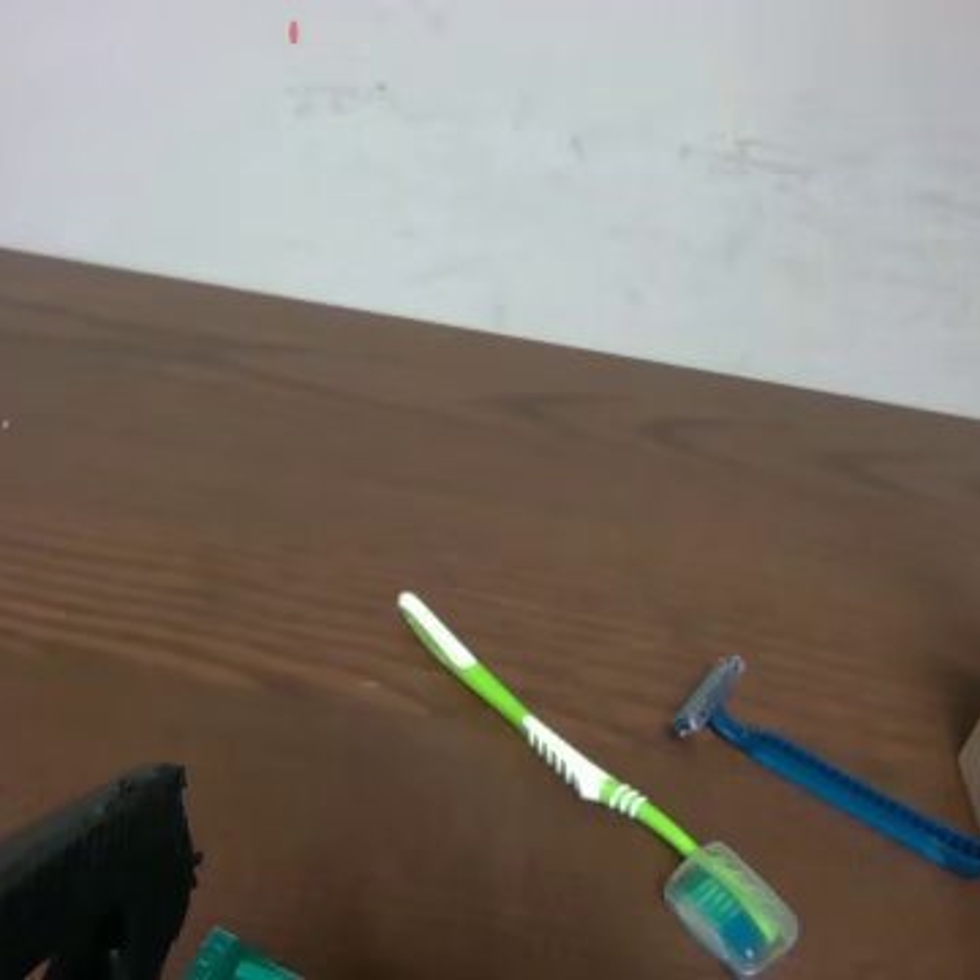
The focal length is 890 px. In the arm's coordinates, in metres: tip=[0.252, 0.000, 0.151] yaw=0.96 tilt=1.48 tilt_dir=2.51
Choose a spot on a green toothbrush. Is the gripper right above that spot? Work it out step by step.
Green toothbrush: pixel (730, 907)
Where the gripper would land: below the picture
Gap right in the picture ~ 0.071 m
Gap up in the picture ~ 0.094 m
Picture right, in the arm's axes = (cos(yaw), sin(yaw)) = (cos(0.96), sin(0.96)) = (0.574, 0.819)
Picture up, in the arm's axes = (-sin(yaw), cos(yaw)) = (-0.819, 0.574)
Move = gap right * picture right + gap up * picture up = 0.071 * (0.574, 0.819) + 0.094 * (-0.819, 0.574) = (-0.036, 0.112) m
New position = tip + move = (0.252, 0.000) + (-0.036, 0.112) = (0.216, 0.112) m
Length of the move = sqrt((-0.036)**2 + 0.112**2) = 0.118 m
Lined up (within 0.02 m)? 0.118 >= 0.02, so no
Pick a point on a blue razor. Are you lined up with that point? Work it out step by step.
Blue razor: pixel (869, 804)
Where the gripper would land: below the picture
Gap right in the picture ~ 0.130 m
Gap up in the picture ~ 0.145 m
Picture right, in the arm's axes = (cos(yaw), sin(yaw)) = (cos(0.96), sin(0.96)) = (0.574, 0.819)
Picture up, in the arm's axes = (-sin(yaw), cos(yaw)) = (-0.819, 0.574)
Move = gap right * picture right + gap up * picture up = 0.130 * (0.574, 0.819) + 0.145 * (-0.819, 0.574) = (-0.044, 0.190) m
New position = tip + move = (0.252, 0.000) + (-0.044, 0.190) = (0.208, 0.190) m
Length of the move = sqrt((-0.044)**2 + 0.190**2) = 0.195 m
Lined up (within 0.02 m)? 0.195 >= 0.02, so no
